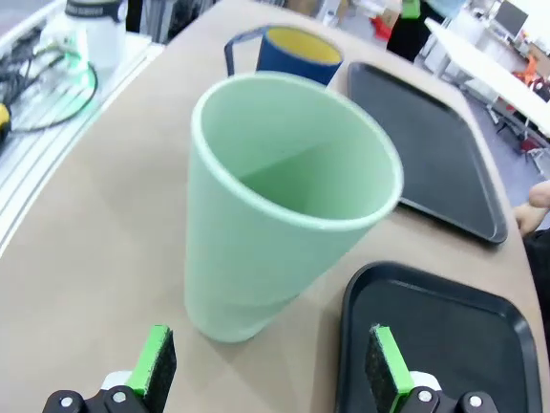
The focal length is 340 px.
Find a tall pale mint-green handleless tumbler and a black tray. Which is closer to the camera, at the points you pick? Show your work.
Tall pale mint-green handleless tumbler: at (295, 171), depth ≈ 18.9 cm
Black tray: at (458, 334), depth ≈ 30.0 cm
Compare the depths: 18.9 < 30.0
Answer: tall pale mint-green handleless tumbler
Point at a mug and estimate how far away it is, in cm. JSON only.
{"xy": [304, 59], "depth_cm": 26.1}
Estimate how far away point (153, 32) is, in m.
1.57
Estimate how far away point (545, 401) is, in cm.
28.5
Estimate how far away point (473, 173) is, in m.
0.49
